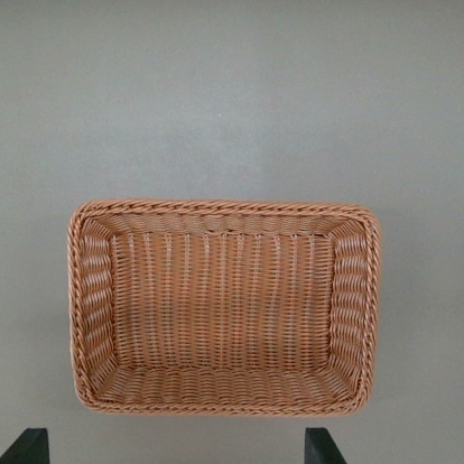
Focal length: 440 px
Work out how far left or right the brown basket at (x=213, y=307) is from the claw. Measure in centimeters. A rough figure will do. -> right 2
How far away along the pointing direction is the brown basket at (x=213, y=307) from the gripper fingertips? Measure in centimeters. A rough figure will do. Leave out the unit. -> 38
